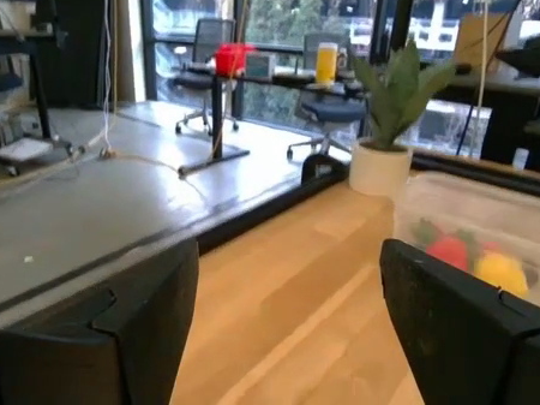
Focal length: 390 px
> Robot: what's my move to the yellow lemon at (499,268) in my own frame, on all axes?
21.8 cm right, 13.6 cm down, 22.1 cm forward
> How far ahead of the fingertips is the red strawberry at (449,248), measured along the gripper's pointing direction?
25.2 cm
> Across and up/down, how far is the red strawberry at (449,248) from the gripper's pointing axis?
18.3 cm right, 13.1 cm down
